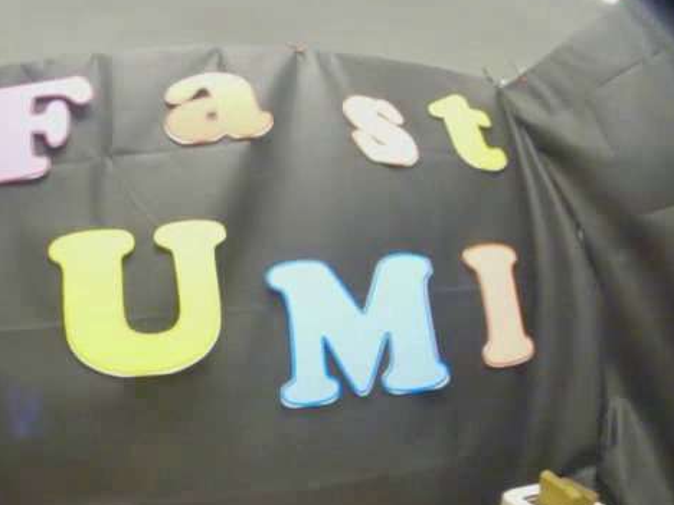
What's the camera depth reading for point [448, 305]? In centimetres, please. Tell me briefly.
Answer:
Point [448, 305] is at a depth of 104.3 centimetres.
I'd like the distance from the camera to point [138, 189]. In centimetres, please. Use a full sentence.
Answer:
Seen from the camera, point [138, 189] lies at a depth of 91.3 centimetres.
depth of point [19, 488]
In centimetres, please. Tell me briefly.
Answer:
The scene depth at point [19, 488] is 58.1 centimetres.
How long would a straight line from point [474, 312] to point [19, 488] be? In centimetres, please. Tell me briefly.
Answer:
Point [474, 312] and point [19, 488] sit about 106.7 centimetres from each other.
